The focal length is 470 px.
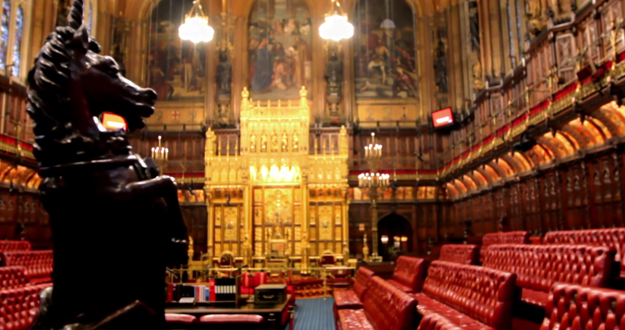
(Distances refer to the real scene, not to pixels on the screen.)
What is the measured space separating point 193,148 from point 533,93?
17.8 metres

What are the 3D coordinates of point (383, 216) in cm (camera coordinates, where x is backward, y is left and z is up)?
(-2435, -367, -268)

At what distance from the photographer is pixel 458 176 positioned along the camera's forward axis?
21109 millimetres

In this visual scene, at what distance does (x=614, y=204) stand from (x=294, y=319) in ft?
25.2

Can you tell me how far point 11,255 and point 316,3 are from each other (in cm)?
2214

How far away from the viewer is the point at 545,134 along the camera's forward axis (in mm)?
12556

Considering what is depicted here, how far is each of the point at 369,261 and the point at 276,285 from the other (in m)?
7.82

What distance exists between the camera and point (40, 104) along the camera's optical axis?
241 cm

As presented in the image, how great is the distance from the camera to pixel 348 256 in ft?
71.2

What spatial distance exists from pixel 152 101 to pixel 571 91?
10.8m

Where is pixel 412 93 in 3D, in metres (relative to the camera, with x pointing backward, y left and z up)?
(-27.55, -5.86, 4.18)

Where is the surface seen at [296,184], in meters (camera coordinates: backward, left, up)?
(-21.47, 0.75, -0.90)

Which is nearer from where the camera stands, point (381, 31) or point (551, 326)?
point (551, 326)

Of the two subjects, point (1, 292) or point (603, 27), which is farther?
point (603, 27)

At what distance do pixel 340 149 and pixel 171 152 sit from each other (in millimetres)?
10424

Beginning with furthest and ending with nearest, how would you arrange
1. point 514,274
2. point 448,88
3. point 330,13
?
point 448,88 → point 330,13 → point 514,274

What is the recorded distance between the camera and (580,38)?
46.3 feet

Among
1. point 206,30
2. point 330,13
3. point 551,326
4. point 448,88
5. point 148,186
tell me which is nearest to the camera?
point 148,186

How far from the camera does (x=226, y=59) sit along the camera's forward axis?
88.5ft

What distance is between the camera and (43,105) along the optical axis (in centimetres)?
241

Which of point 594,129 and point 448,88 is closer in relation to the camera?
point 594,129

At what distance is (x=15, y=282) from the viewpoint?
23.7ft

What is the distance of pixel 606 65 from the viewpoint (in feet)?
33.1
